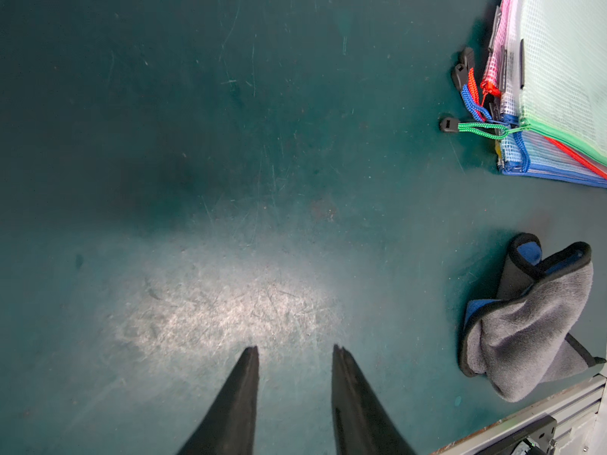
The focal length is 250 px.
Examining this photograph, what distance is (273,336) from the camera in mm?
184

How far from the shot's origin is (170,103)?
0.133 m

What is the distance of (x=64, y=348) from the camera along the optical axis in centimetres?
13.4

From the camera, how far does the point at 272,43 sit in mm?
148

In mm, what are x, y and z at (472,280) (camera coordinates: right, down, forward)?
(177, 51, 270)

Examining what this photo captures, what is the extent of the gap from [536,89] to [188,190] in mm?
329

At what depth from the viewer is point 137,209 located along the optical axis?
5.35 inches

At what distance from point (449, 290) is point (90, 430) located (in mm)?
295

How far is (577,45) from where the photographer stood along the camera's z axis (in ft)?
0.868

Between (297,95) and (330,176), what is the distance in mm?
54

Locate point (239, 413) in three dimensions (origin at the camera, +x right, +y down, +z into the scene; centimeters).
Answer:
(-1.7, 4.7, 6.9)

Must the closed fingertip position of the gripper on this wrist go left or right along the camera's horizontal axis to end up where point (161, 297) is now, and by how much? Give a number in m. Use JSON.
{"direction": "left", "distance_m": 0.082}

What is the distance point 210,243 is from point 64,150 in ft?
0.263

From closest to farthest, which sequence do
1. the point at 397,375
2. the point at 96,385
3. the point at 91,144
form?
the point at 91,144
the point at 96,385
the point at 397,375

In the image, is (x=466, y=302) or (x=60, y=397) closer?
(x=60, y=397)

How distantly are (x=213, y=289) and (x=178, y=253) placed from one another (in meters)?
0.031

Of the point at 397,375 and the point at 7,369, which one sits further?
the point at 397,375

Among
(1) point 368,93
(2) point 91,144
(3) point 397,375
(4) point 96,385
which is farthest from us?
(3) point 397,375

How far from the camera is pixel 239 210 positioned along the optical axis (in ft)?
0.519

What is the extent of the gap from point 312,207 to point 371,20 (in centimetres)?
12.5

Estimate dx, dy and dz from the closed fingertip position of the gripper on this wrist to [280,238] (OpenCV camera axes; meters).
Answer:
(-0.015, -0.042, 0.077)

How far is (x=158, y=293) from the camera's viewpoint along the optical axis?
148mm

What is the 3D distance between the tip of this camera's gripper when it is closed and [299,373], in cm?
11.8

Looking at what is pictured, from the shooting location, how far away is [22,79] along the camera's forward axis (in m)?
0.109

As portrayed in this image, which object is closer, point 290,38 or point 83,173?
point 83,173

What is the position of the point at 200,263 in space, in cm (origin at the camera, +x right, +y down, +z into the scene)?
(-6.3, 2.1, 15.5)

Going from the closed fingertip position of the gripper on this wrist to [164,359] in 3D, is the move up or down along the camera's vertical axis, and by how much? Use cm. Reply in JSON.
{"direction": "down", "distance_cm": 2.7}
